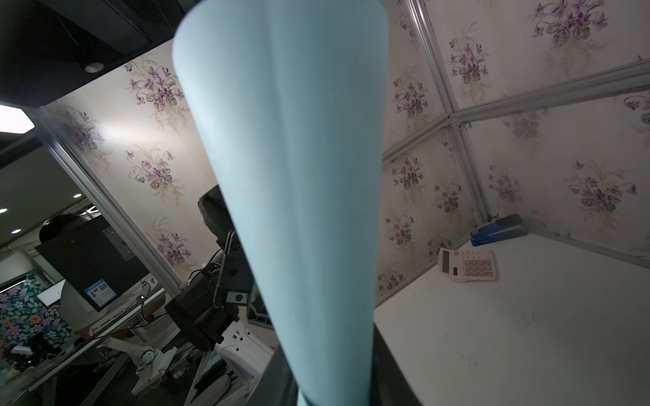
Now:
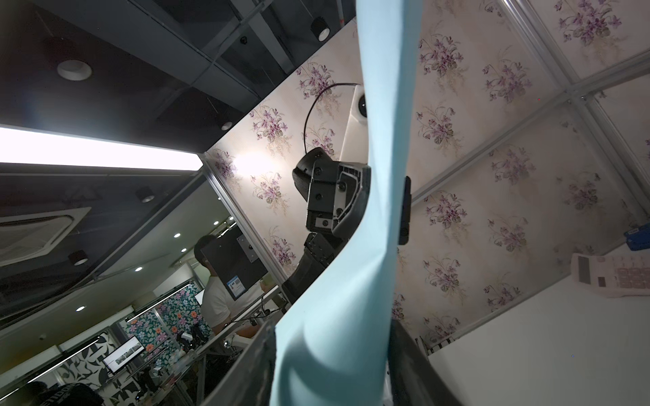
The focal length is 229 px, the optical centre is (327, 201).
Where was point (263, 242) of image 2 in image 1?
[144, 237]
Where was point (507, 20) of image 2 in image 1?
[416, 41]
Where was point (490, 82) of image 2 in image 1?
[398, 94]
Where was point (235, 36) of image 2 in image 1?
out of view
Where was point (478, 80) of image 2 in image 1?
[390, 90]
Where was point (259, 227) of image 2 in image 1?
[138, 218]
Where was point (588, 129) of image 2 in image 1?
[459, 150]
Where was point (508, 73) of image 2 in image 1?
[412, 91]
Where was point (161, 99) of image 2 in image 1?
out of view
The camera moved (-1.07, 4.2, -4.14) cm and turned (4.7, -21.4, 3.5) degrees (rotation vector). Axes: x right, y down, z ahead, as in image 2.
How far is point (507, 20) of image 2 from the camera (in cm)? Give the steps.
In image 1: (416, 41)
Lens distortion: small, but non-square pixels can throw off triangulation
Estimated depth ≈ 66.0 cm
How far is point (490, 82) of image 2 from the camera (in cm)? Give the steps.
In image 1: (398, 94)
Lens distortion: small, but non-square pixels can throw off triangulation
Estimated depth ≈ 68.6 cm
